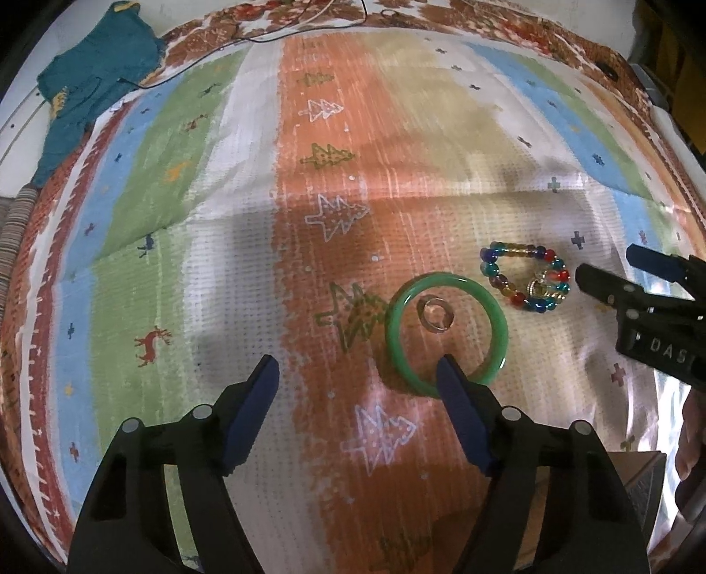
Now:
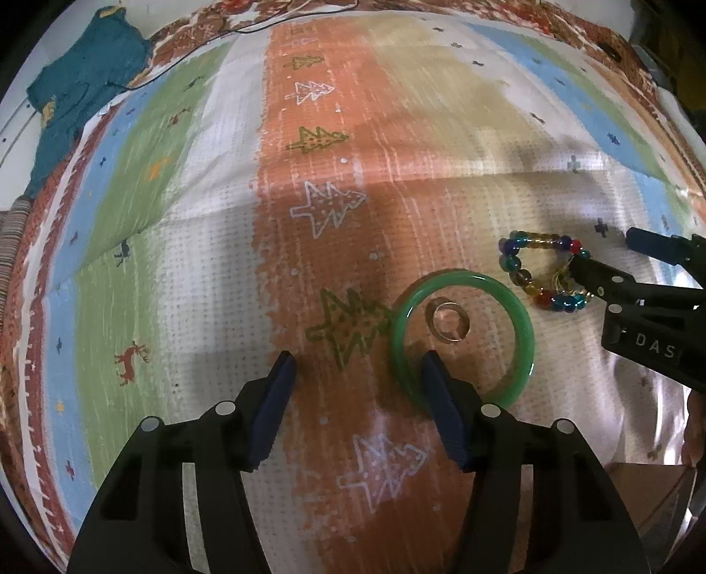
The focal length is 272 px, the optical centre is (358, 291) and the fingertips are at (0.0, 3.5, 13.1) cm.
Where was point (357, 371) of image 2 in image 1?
[359, 352]
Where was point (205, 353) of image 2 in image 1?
[226, 335]
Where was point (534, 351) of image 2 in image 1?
[507, 344]
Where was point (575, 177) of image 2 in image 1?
[554, 196]
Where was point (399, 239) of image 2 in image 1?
[396, 246]
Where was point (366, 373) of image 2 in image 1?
[367, 355]
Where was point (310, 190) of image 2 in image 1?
[322, 201]
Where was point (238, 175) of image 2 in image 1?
[259, 184]
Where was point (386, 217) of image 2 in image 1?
[386, 227]
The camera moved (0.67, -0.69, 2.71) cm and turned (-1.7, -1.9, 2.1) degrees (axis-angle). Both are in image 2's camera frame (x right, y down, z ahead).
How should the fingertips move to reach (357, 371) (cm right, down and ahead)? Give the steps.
In image 1: (359, 352)
Lens distortion: small
With the camera's turn undone = (359, 352) rotated by (1.7, 1.9, -2.1) degrees = (370, 343)
Shift in y = 343 − 371 = -28 px
Pixels from centre = 343 − 291 = 52 px
Depth = (focal length × move down − pixels from centre × move ahead) ÷ shift = (272 × (-0.69) − 52 × 2.71) ÷ (-28) = (-187.68 − 140.92) ÷ (-28) = -328.6 ÷ (-28) = 11.7 cm
Right of the camera = (x − centre x) × depth ÷ focal length = (357 − 358) × 11.7 ÷ 272 = 0.0 cm
Down from the camera = (y − centre y) × depth ÷ focal length = (371 − 291) × 11.7 ÷ 272 = 3.4 cm
From the fingertips = (right, down, depth) − fingertips = (0.0, 3.4, 11.7) − (0.0, 3.5, 13.1) = (0.0, -0.1, -1.4) cm
Would the fingertips close on that exact spot? yes
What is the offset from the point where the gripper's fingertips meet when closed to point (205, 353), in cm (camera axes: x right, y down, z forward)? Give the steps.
In image 1: (226, 335)
Lens distortion: too large to triangulate
Depth ≈ 11.8 cm
Right of the camera ≈ -7.6 cm
Down from the camera ≈ 3.1 cm
From the fingertips = (right, down, depth) − fingertips = (-7.6, 3.1, 11.8) − (0.0, 3.5, 13.1) = (-7.6, -0.4, -1.3) cm
Would the fingertips close on that exact spot? no
